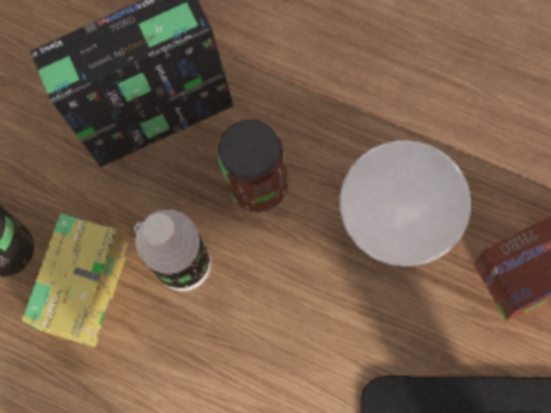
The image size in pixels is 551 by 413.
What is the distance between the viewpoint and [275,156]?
1.102 metres

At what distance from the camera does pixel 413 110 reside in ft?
6.927

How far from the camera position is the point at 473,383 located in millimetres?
1164

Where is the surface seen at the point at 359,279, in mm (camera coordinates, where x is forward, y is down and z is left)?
(1208, 78, -90)

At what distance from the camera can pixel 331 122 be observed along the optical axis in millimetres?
1254

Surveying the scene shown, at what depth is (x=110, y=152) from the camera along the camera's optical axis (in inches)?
48.29

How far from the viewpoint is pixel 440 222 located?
3.976 ft

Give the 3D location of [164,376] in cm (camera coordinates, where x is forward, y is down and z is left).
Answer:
(119.4, 18.3, 12.0)

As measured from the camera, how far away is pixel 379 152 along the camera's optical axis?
1.218 meters

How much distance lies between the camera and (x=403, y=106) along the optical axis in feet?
6.937

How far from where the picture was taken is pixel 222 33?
85.57 inches

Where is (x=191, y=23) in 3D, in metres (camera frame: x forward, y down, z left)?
(1.050, -0.175, 0.080)
